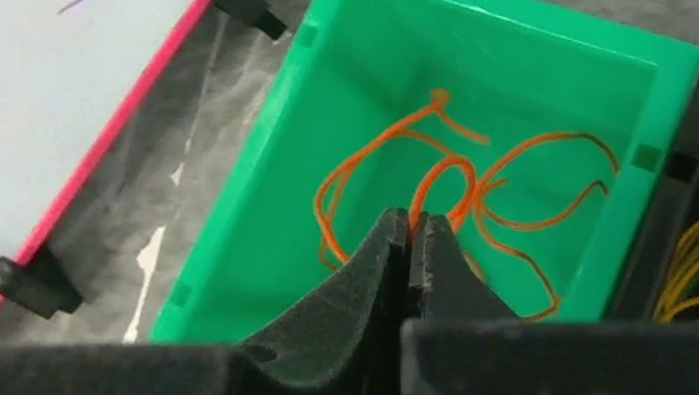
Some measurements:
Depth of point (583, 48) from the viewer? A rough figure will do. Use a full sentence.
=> The distance between the lens and point (583, 48) is 19 cm.
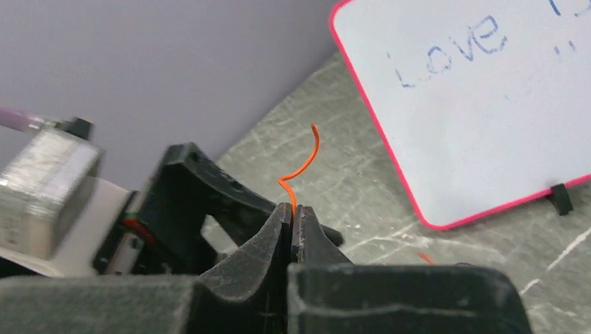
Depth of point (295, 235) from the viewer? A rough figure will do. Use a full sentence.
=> The distance between the lens and point (295, 235) is 11 cm.
